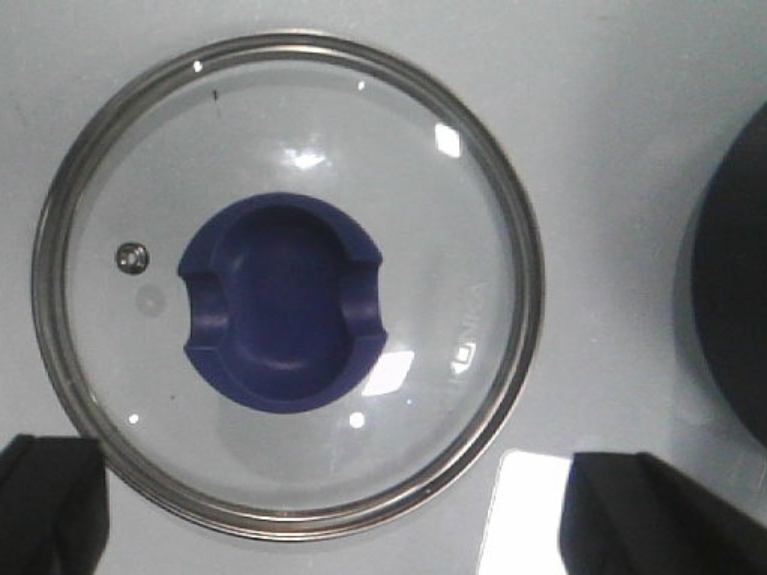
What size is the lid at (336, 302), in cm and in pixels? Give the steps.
Actual span: about 17.4 cm
Opposite edges: (46, 206), (526, 366)
Span in the image = sqrt((526 - 46)^2 + (366 - 206)^2) = 506 px
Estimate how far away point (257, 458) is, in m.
0.262
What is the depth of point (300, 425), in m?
0.262
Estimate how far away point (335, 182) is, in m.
0.255
